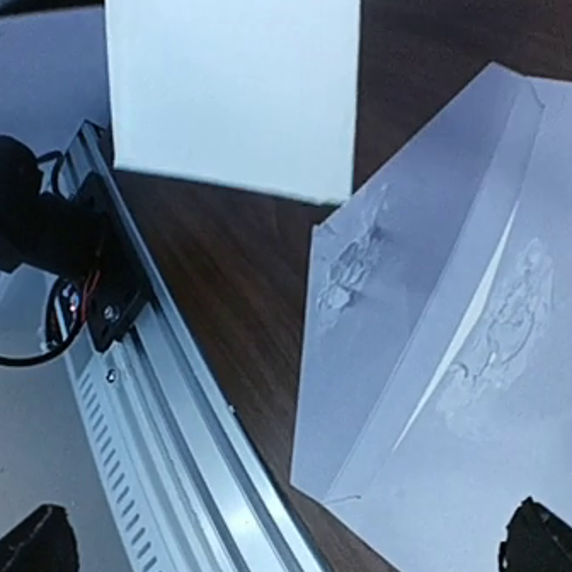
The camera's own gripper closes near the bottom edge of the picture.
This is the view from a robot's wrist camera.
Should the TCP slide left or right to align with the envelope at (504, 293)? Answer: right
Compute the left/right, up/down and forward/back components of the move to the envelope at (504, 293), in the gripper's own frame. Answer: right: 0.088 m, then down: 0.022 m, then forward: 0.131 m
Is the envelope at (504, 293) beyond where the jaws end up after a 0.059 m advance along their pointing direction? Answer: yes
